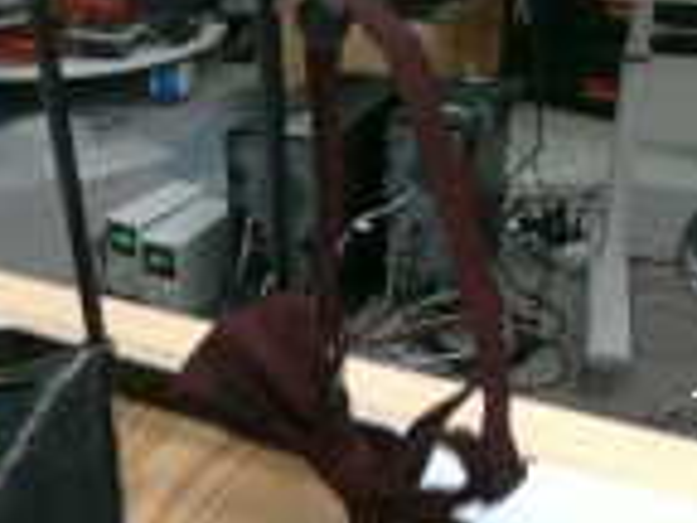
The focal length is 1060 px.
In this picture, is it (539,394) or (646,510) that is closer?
(646,510)

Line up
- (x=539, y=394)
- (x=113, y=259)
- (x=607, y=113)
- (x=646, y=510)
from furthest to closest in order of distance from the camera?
(x=607, y=113) → (x=113, y=259) → (x=539, y=394) → (x=646, y=510)

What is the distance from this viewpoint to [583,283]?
78.46 inches

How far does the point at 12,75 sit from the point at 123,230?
1158mm

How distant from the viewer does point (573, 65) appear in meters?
2.819

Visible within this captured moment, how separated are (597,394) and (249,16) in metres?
2.104

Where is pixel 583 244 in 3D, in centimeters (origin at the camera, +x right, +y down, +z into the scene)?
(46.9, -3.0, 210.9)

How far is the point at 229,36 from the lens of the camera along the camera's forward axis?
11.167 feet

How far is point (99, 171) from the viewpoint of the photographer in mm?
2528

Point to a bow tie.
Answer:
(370, 462)

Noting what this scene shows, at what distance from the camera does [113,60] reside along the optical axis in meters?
2.926

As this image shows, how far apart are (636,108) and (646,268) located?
1.374ft

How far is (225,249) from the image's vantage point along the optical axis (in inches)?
74.72

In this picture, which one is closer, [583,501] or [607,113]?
[583,501]

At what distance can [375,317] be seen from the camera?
1.865 meters

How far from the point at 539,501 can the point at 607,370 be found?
1.331 metres

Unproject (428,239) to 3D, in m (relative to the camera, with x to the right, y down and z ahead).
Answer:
(0.140, -0.034, 1.846)

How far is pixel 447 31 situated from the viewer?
2595 mm
